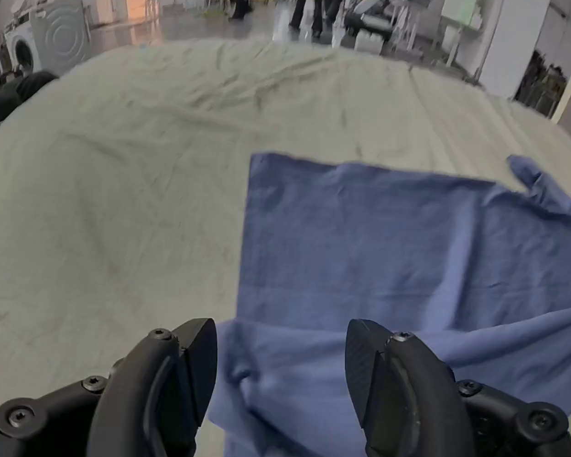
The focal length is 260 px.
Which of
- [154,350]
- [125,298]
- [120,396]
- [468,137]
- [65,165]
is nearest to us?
[120,396]

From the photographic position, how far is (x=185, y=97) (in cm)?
41.0

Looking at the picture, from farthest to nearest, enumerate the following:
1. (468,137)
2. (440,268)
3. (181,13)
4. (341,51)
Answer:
(181,13)
(341,51)
(468,137)
(440,268)

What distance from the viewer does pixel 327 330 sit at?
19.3cm

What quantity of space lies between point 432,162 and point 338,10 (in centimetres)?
427.3

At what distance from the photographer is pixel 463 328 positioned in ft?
0.65

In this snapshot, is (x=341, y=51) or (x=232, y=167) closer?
(x=232, y=167)

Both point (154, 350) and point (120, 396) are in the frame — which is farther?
point (154, 350)

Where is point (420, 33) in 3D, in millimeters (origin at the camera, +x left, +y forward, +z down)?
(-2544, 3500, -3562)

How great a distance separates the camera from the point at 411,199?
0.951ft

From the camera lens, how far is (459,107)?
52.4cm

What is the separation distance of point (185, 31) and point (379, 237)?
441.1 centimetres

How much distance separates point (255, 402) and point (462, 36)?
4651mm

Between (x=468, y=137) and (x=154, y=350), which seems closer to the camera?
(x=154, y=350)

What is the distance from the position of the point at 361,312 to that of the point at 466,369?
0.359ft

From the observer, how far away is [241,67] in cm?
52.2

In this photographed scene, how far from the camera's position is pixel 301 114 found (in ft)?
1.29

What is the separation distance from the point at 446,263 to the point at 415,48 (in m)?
4.32

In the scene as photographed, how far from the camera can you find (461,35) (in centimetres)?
256.8

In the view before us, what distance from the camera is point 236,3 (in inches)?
144.57

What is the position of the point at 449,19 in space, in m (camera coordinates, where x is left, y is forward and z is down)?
(-2.366, 2.375, -2.893)

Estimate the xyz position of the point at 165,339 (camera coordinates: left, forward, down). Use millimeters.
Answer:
(42, 81, 40)

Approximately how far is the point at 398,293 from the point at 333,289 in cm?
6.1
